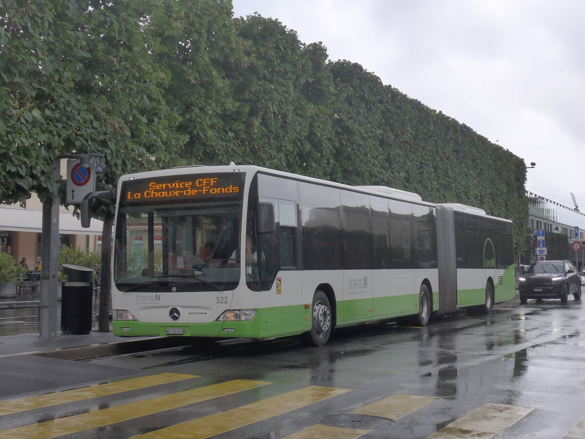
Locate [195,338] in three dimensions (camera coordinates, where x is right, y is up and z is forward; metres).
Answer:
(-1.83, -2.25, 14.27)

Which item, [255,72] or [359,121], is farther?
[359,121]

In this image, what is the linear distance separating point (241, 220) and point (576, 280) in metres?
24.4

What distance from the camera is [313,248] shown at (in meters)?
13.3

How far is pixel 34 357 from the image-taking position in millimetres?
10984

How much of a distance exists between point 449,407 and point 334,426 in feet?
4.90

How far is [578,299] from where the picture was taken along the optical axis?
107ft

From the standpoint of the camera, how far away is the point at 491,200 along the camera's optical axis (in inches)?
1629

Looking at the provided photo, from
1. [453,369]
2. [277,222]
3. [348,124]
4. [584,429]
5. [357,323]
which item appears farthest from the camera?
[348,124]

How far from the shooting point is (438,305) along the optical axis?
19.6 m

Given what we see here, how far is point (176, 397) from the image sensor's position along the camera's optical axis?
8203mm

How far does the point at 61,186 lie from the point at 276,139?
8.73m

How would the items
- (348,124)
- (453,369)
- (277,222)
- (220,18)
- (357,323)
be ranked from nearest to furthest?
(453,369), (277,222), (357,323), (220,18), (348,124)

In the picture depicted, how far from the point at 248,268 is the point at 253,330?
96 cm

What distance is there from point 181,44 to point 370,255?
725 centimetres

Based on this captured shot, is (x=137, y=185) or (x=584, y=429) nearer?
(x=584, y=429)

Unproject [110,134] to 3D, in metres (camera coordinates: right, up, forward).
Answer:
(-3.33, 1.56, 13.86)

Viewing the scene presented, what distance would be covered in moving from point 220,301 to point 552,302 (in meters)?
22.5

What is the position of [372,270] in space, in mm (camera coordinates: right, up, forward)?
(1669, -1060, 15719)

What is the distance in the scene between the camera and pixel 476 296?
22531 millimetres

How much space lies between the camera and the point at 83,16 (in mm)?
13602

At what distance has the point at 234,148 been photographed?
19.4 meters

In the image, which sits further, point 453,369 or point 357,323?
point 357,323
